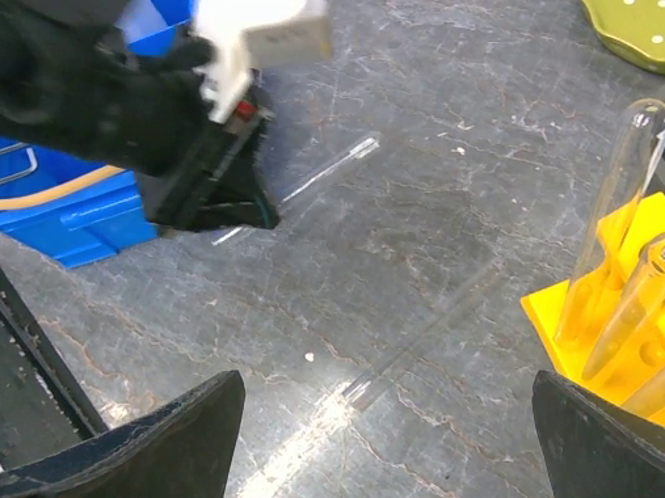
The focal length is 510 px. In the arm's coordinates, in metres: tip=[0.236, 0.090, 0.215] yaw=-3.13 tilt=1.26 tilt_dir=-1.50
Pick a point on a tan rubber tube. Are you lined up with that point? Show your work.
Tan rubber tube: pixel (76, 184)
Going straight down, the gripper lands at: (449, 462)
Offset right in the image ≈ -0.237 m
Offset up in the image ≈ 0.180 m
Image right, in the arm's axes = (cos(yaw), sin(yaw)) = (cos(-3.13), sin(-3.13)) = (-1.000, -0.012)
Image up, in the arm's axes = (-sin(yaw), cos(yaw)) = (0.012, -1.000)
Move = offset right × image right + offset up × image up = -0.237 × (-1.000, -0.012) + 0.180 × (0.012, -1.000) = (0.239, -0.177) m
Target = tip + move = (0.236, 0.090) + (0.239, -0.177) = (0.475, -0.087) m
Distance to move = √(0.239² + (-0.177)²) = 0.297 m
Lined up (within 0.02 m)? 0.297 ≥ 0.02, so no
